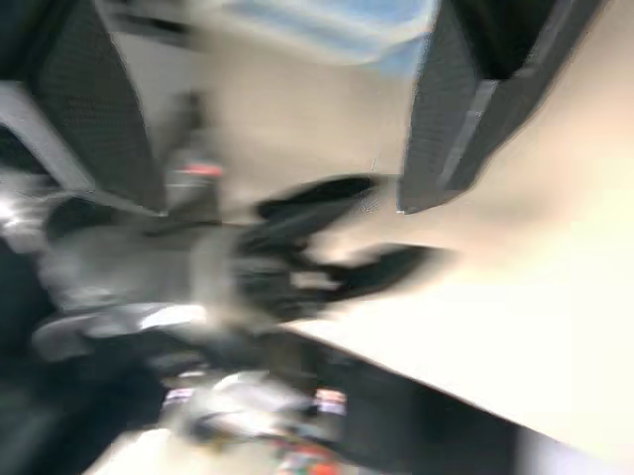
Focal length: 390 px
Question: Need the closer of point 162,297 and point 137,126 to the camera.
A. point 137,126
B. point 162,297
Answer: A. point 137,126

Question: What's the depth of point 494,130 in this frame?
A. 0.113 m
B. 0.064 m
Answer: B. 0.064 m

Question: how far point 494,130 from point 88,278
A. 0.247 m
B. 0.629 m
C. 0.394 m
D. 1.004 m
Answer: A. 0.247 m

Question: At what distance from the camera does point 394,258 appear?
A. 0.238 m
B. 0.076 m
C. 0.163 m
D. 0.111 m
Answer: A. 0.238 m

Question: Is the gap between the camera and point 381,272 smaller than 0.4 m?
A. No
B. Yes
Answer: B. Yes

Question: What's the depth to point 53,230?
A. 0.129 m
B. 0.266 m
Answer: B. 0.266 m

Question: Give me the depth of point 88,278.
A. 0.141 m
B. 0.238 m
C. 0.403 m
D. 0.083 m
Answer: B. 0.238 m

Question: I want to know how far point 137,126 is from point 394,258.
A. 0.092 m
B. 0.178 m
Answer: B. 0.178 m

